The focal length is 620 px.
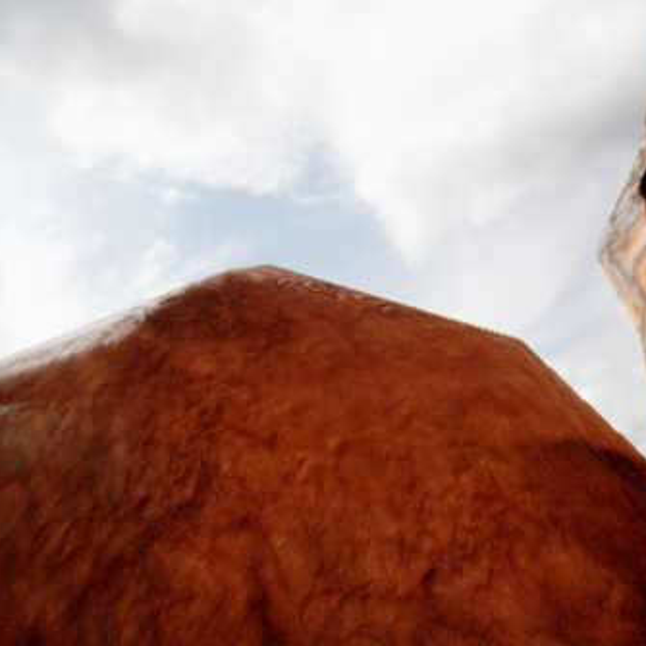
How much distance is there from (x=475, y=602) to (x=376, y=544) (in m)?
0.30

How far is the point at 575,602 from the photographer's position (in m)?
1.58

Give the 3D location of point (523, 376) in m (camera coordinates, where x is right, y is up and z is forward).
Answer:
(0.74, -0.18, 2.25)

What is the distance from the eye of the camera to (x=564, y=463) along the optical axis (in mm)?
1884

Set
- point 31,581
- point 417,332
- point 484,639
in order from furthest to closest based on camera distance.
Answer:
point 417,332 → point 31,581 → point 484,639

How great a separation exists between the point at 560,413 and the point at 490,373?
0.27 m

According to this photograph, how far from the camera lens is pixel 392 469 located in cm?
193

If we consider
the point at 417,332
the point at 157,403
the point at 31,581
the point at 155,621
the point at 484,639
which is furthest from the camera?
the point at 417,332

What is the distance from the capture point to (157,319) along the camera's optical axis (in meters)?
2.55

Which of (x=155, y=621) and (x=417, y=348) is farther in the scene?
(x=417, y=348)

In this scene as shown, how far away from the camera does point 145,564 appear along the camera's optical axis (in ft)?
6.52

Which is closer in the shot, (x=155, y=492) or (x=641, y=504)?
(x=641, y=504)

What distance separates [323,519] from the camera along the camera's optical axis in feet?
6.20

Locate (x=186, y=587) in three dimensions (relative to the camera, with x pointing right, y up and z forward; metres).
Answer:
(-0.36, -0.70, 1.91)

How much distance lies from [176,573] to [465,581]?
813mm

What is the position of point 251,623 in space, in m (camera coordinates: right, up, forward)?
(-0.17, -0.75, 1.80)

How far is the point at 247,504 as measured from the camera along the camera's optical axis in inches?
78.2

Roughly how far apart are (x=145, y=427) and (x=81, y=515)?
11.9 inches

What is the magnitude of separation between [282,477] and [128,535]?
49cm

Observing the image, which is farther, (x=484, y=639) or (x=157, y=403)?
(x=157, y=403)

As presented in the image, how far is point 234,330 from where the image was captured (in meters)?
2.44

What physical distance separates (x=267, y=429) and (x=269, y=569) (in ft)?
1.37

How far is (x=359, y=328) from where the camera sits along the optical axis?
248 centimetres
